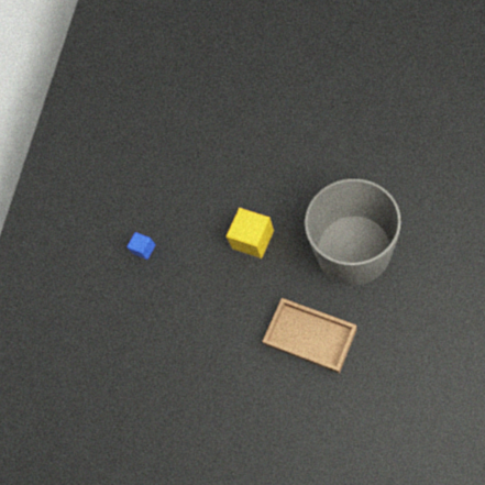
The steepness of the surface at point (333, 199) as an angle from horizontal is 85°.
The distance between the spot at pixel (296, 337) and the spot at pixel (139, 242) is 8.6 in.
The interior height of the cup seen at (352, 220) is 2.9 in.
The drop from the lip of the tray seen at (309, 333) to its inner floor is 0.5 in.
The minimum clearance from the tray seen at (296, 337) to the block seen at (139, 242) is 6.9 in.
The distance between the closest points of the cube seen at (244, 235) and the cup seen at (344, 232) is 2.0 in.
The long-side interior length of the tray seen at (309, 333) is 3.2 in.
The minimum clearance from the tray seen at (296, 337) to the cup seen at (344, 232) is 1.7 in.
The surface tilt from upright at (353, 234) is 90°.
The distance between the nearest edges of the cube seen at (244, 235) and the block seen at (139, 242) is 3.8 in.
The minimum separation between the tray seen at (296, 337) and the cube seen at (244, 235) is 2.4 in.
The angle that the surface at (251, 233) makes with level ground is 0°.
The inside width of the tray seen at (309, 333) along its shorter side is 1.8 in.
